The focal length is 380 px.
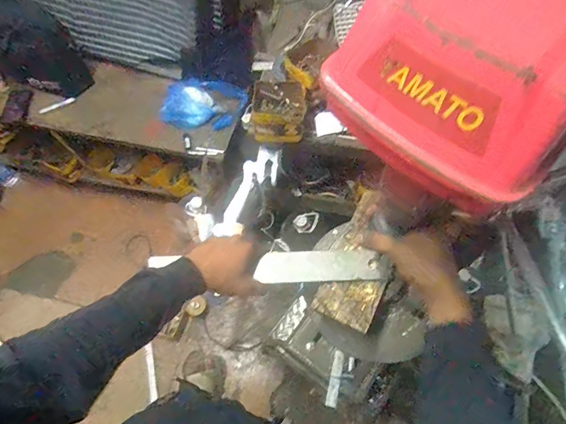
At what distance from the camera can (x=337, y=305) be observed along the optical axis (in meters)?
0.574

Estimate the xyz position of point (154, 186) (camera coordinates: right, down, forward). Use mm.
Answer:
(-538, -108, 1598)

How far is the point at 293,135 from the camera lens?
0.910m

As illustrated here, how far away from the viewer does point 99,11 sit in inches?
53.60

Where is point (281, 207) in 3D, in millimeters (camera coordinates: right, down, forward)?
(-6, -14, 1288)

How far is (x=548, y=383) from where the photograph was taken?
1.035 meters

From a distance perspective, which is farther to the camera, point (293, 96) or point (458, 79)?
point (293, 96)

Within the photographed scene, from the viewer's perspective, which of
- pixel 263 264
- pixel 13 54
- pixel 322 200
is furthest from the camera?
pixel 13 54

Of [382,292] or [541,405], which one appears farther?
[541,405]

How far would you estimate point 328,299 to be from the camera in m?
0.580

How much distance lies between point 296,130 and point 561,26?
0.709m

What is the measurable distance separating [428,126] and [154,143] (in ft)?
4.449

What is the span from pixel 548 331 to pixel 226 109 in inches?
47.67

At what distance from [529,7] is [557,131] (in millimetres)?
74

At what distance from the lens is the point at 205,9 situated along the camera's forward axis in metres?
1.372

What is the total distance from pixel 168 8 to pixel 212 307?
1141mm

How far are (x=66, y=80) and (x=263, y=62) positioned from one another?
2.726 feet

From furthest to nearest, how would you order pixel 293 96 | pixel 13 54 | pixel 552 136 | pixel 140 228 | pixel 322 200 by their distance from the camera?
pixel 140 228
pixel 13 54
pixel 322 200
pixel 293 96
pixel 552 136

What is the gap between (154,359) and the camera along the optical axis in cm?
139.9

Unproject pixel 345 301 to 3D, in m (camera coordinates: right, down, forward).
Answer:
(0.095, 0.135, 0.579)

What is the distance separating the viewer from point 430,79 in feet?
0.727

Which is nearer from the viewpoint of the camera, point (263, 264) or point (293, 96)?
point (263, 264)

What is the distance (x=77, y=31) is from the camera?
4.470 ft
